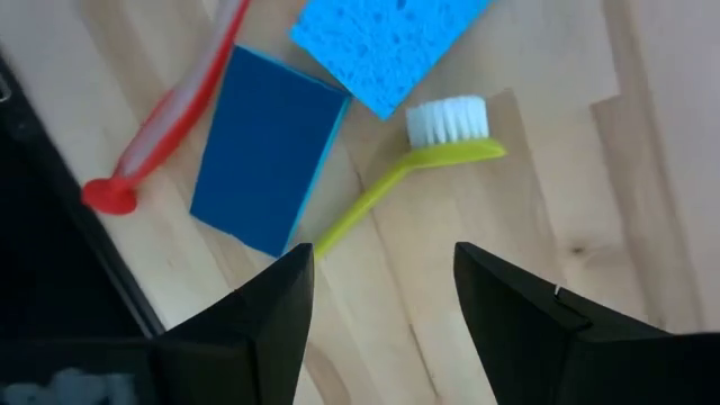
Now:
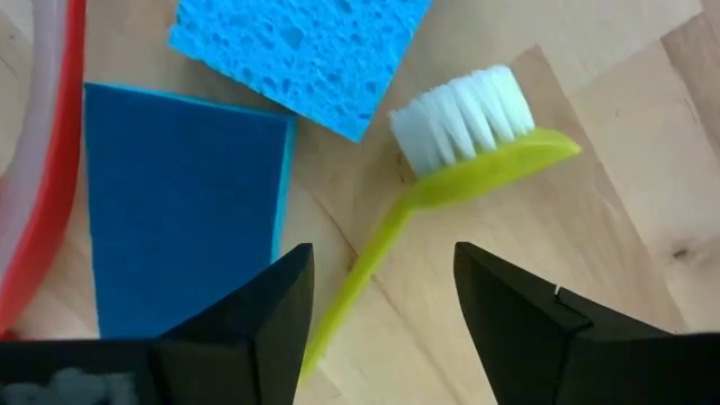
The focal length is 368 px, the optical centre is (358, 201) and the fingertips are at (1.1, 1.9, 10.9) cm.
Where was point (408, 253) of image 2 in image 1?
[397, 200]
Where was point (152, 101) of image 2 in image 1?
[270, 66]
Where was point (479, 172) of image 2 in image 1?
[444, 152]
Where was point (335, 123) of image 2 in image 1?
[373, 106]
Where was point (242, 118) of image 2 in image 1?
[319, 90]
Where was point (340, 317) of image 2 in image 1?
[340, 234]
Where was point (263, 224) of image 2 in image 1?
[310, 163]
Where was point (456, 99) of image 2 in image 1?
[442, 108]
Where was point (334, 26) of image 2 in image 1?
[387, 49]
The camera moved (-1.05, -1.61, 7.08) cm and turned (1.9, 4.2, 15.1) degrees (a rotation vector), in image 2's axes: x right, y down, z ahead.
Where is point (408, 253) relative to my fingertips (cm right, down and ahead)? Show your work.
In image 1: (397, 200)
Lens distortion: small
Corrected for the turn = (397, 200) rotated by (-1.9, -4.2, -15.1) degrees = (370, 205)
Parallax in y = 205 − 253 = -48 px
Pixels from centre = 205 − 201 = 4 px
Depth = (focal length × move down − pixels from centre × move ahead) ÷ parallax = (368 × (-1.61) − 4 × 7.08) ÷ (-48) = (-592.48 − 28.32) ÷ (-48) = -620.8 ÷ (-48) = 12.9 cm
Right of the camera = (x − centre x) × depth ÷ focal length = (408 − 358) × 12.9 ÷ 368 = 1.8 cm
Down from the camera = (y − centre y) × depth ÷ focal length = (253 − 201) × 12.9 ÷ 368 = 1.8 cm
From the fingertips = (right, down, depth) − fingertips = (1.8, 1.8, 12.9) − (1.1, 1.9, 10.9) = (0.7, -0.1, 2.0) cm
If I closed now, would that point be between the fingertips? no
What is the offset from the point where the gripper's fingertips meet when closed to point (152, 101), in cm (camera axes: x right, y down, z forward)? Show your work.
In image 1: (270, 66)
Lens distortion: small
Corrected for the turn = (270, 66) rotated by (-1.9, -4.2, -15.1) degrees = (211, 108)
Parallax in x = 211 − 152 = 59 px
Pixels from centre = 211 − 358 = -147 px
Depth = (focal length × move right − pixels from centre × move ahead) ÷ parallax = (368 × (-1.05) − (-147) × 7.08) ÷ 59 = (-386.4 − (-1040.76)) ÷ 59 = 654.36 ÷ 59 = 11.1 cm
Right of the camera = (x − centre x) × depth ÷ focal length = (152 − 358) × 11.1 ÷ 368 = -6.2 cm
Down from the camera = (y − centre y) × depth ÷ focal length = (101 − 201) × 11.1 ÷ 368 = -3.0 cm
From the fingertips = (right, down, depth) − fingertips = (-6.2, -3.0, 11.1) − (1.1, 1.9, 10.9) = (-7.3, -4.9, 0.2) cm
If I closed now, would that point be between the fingertips? no
